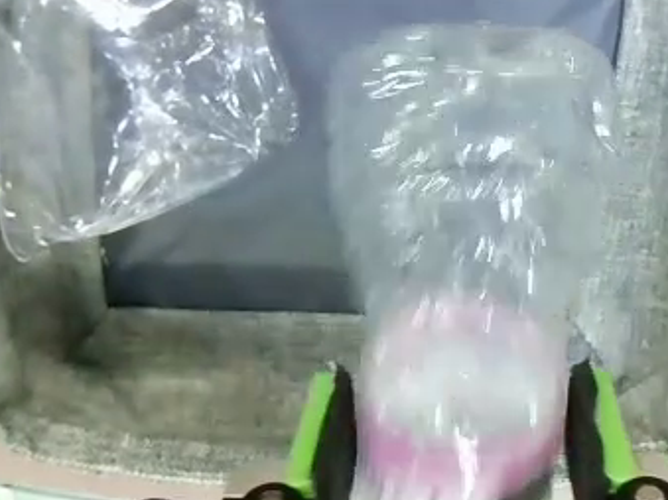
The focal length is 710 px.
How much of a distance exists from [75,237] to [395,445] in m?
0.141

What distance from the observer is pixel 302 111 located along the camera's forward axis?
0.898ft

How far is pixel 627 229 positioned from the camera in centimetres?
27.8

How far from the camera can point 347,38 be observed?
10.31 inches

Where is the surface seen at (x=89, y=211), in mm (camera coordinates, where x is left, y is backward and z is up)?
(80, -225, 12)

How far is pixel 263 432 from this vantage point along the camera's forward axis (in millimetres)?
284

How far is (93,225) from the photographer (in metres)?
0.227

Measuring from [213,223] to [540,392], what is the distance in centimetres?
18.6

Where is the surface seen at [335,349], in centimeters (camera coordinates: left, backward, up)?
(0.0, -31.0, -4.3)

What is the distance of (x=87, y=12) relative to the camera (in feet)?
0.726

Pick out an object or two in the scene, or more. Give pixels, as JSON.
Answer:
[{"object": "bottle", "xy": [471, 195]}]

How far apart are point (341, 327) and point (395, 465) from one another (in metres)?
0.169

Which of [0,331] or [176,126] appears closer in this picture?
[176,126]

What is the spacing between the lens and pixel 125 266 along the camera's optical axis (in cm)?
29.9

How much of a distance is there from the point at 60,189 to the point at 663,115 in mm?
223

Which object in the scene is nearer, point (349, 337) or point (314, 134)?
point (314, 134)

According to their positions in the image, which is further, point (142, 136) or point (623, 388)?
point (623, 388)

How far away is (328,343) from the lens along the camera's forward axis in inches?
12.19
